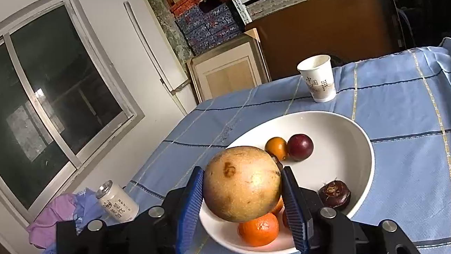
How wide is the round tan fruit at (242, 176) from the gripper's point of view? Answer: 1.6 inches
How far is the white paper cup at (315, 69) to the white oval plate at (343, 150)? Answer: 6.8 inches
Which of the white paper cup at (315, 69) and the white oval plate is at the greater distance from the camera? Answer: the white paper cup
